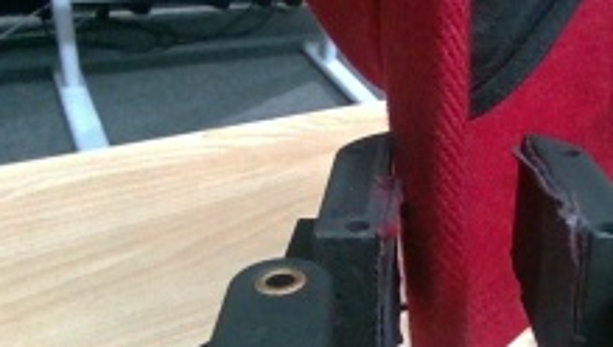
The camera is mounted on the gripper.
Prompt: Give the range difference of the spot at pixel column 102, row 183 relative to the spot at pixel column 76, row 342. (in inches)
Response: 4.2

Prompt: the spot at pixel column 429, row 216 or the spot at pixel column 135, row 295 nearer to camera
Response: spot at pixel column 429, row 216

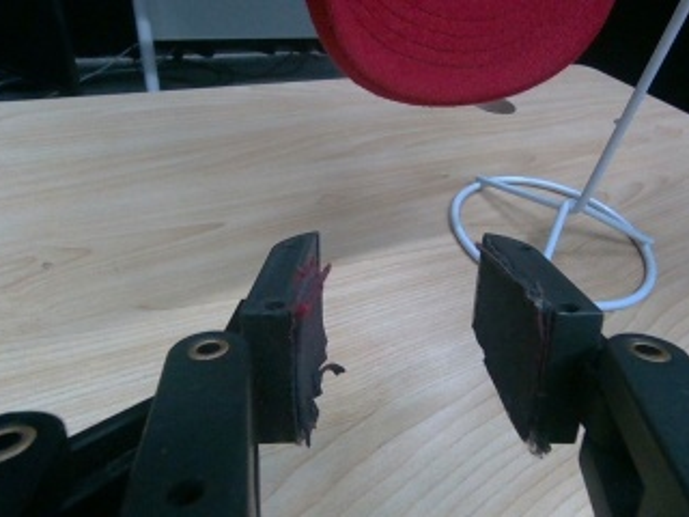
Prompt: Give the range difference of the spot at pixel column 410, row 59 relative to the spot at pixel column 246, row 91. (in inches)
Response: -11.3

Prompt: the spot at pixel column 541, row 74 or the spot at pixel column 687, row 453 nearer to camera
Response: spot at pixel column 687, row 453

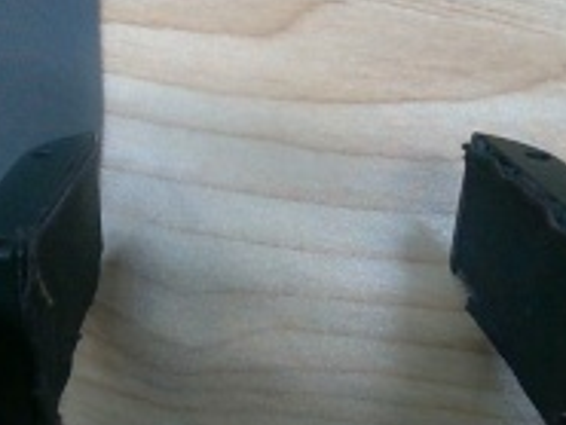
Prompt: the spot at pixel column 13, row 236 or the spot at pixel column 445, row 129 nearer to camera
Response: spot at pixel column 13, row 236

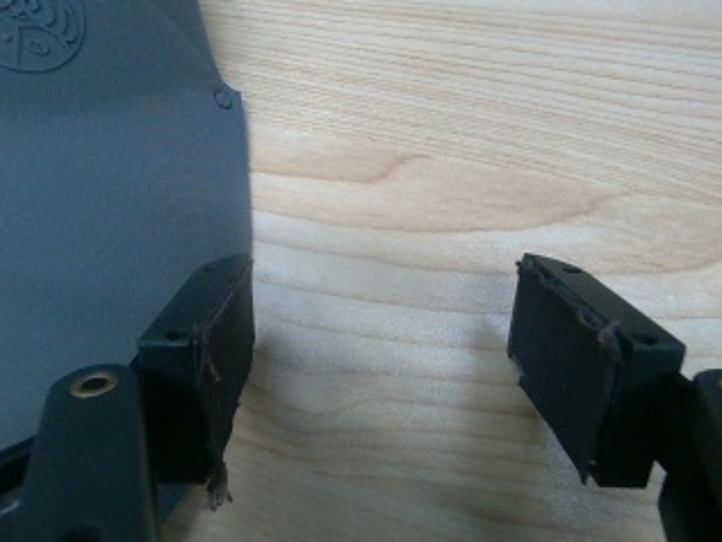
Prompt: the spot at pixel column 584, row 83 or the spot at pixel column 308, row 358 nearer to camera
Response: spot at pixel column 308, row 358

